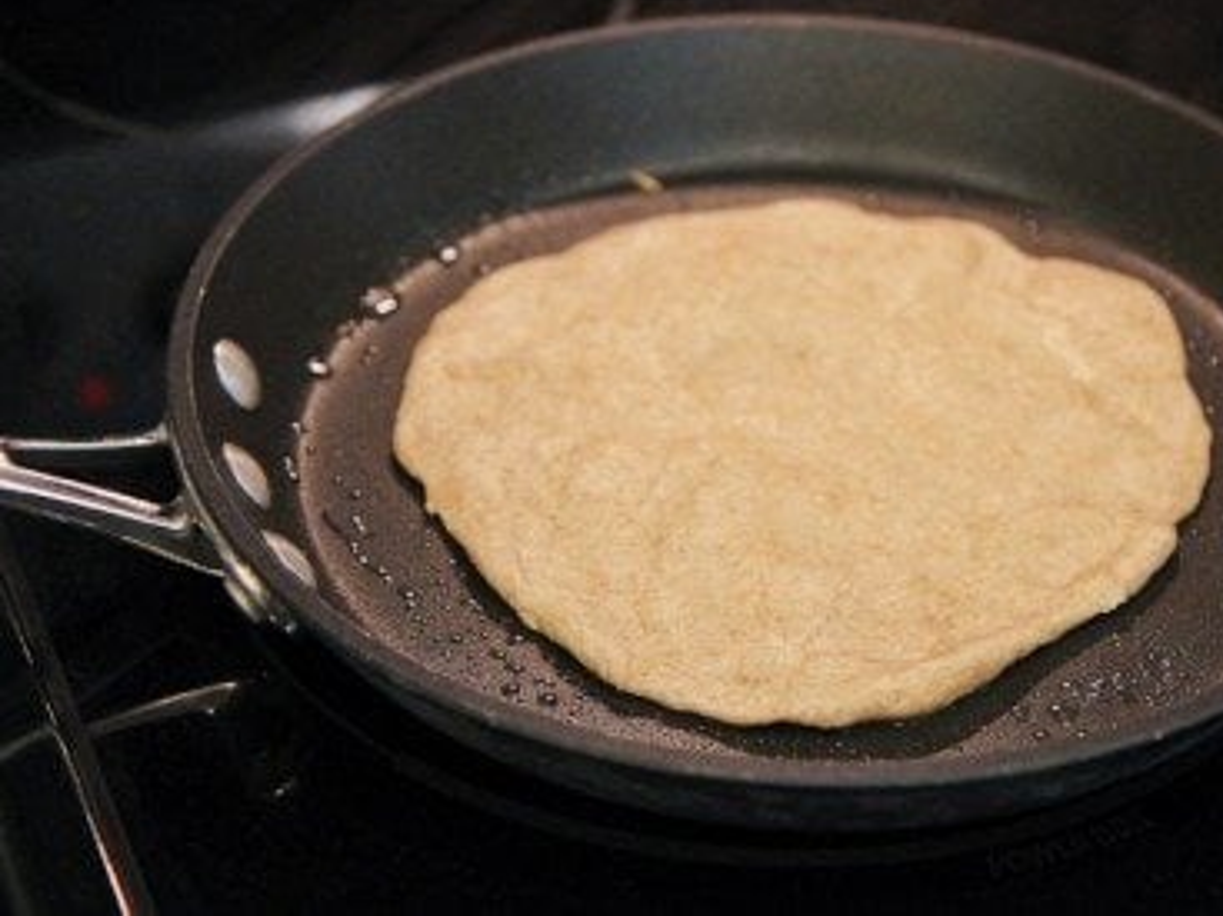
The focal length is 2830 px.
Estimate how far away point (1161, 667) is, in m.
0.605
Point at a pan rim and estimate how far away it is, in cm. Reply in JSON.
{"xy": [778, 764], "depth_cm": 53.4}
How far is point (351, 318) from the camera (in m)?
0.683
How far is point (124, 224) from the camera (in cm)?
71.0
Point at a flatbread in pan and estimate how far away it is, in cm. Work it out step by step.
Location: (804, 454)
Edge pixels: (398, 448), (1204, 461)
Span in pixels = √((1204 − 398)² + (461 − 448)²) = 806 px
Actual span ≈ 18.4 cm
Depth = focal length × actual span / span in pixels = 2830 × 18.4 / 806 = 64.6 cm
